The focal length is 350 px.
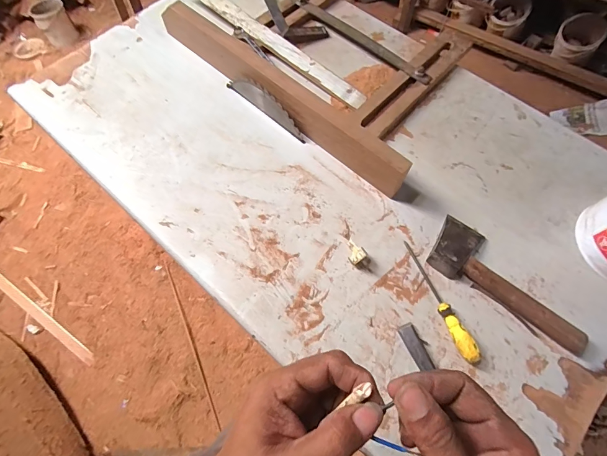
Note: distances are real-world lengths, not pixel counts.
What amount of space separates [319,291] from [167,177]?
0.354 metres

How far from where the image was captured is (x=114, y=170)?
674 millimetres

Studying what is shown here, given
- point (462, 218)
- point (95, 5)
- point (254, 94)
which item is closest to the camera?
point (462, 218)

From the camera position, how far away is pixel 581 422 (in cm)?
52.5

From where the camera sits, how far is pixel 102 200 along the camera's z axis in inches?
59.08

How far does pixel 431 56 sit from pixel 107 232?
1318mm

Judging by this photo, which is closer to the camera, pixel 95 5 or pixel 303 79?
pixel 303 79

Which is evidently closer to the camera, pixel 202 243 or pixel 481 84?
pixel 202 243

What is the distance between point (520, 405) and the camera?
0.532 metres

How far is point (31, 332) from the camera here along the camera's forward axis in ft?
4.155

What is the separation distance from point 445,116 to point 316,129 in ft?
0.947

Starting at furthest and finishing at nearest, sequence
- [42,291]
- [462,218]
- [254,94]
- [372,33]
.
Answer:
[42,291] > [372,33] > [254,94] > [462,218]

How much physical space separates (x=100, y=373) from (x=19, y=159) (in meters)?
1.089

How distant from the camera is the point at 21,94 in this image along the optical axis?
73.5 centimetres

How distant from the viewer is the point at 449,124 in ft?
2.404

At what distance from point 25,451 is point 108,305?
1.613ft

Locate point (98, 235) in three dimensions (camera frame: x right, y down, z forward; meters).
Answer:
(-0.829, 0.029, 1.435)

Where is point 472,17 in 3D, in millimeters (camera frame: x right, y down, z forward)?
(802, -999, 1683)

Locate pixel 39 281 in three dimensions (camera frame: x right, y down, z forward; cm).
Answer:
(-102.7, 20.9, 138.0)

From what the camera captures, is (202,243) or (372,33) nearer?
(202,243)

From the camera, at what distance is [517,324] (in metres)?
0.580

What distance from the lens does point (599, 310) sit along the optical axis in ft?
1.919

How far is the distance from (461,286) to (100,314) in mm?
1252
